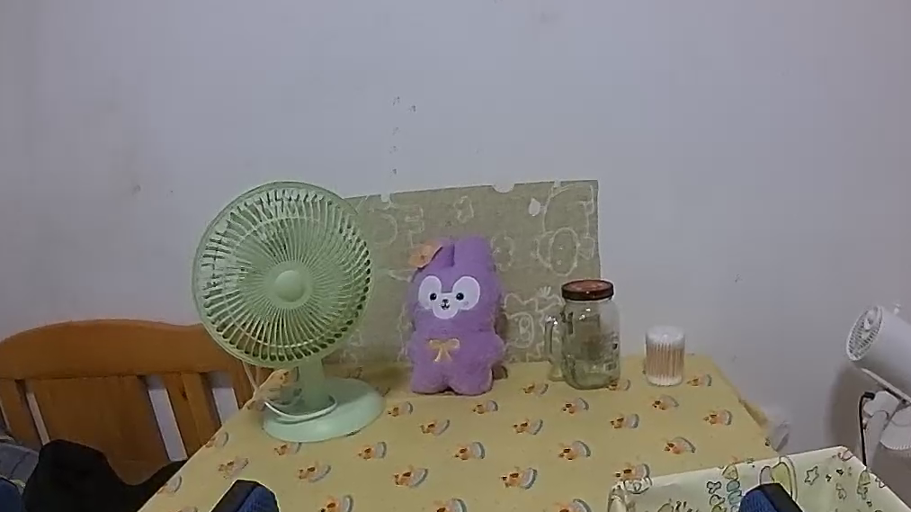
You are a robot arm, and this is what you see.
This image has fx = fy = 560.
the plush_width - 13 centimeters
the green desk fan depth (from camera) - 58 centimeters
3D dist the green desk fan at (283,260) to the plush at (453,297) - 27 centimeters
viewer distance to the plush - 78 centimeters
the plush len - 23 centimeters
